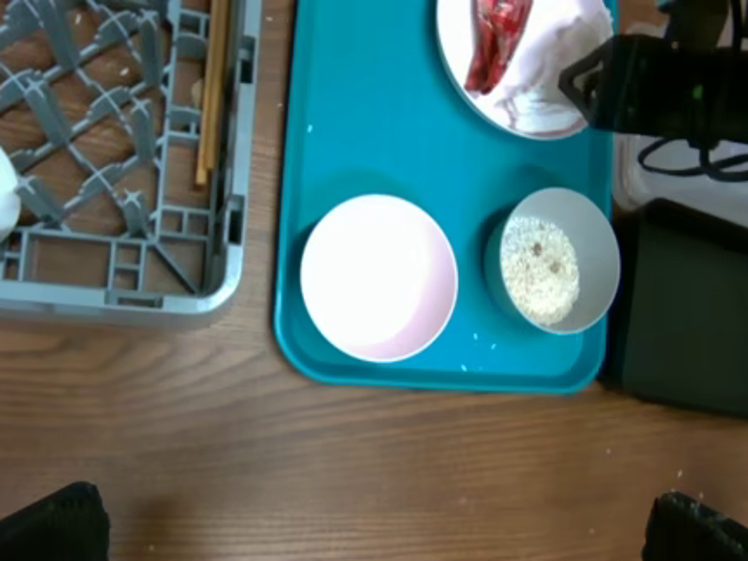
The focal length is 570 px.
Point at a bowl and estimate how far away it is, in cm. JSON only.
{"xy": [379, 266], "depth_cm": 43.4}
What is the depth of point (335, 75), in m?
0.451
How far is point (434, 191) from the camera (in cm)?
47.7
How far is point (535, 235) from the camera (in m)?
0.500
